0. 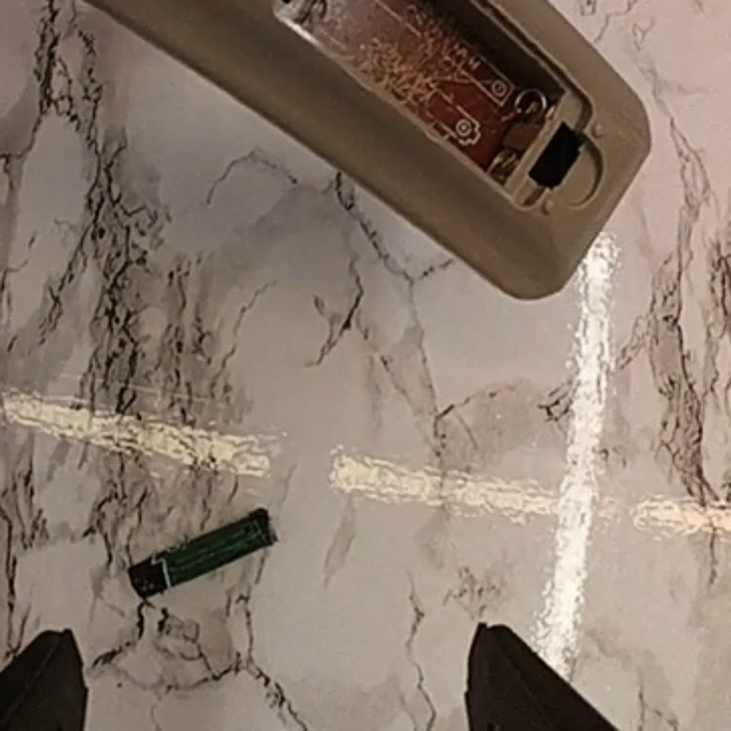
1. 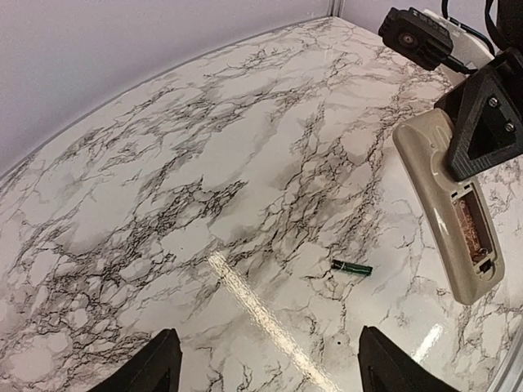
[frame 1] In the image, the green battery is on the right.
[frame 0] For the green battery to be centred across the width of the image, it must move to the right.
